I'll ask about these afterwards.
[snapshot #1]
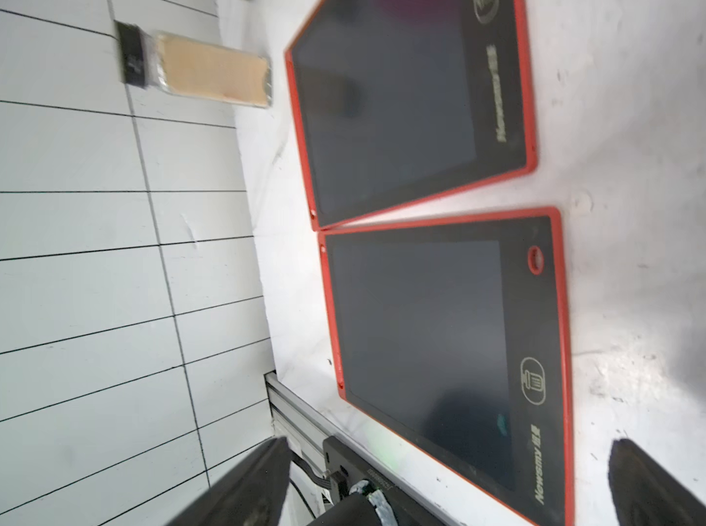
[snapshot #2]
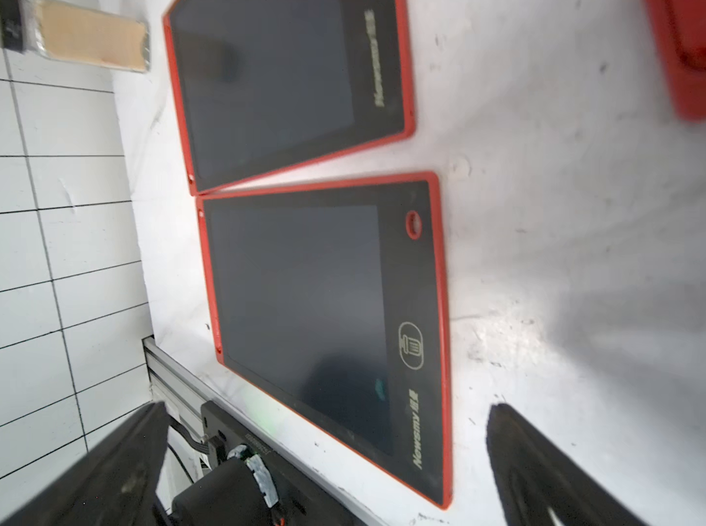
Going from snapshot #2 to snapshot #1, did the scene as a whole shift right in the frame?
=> Yes.
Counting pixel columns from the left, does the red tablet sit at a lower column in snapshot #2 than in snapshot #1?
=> Yes.
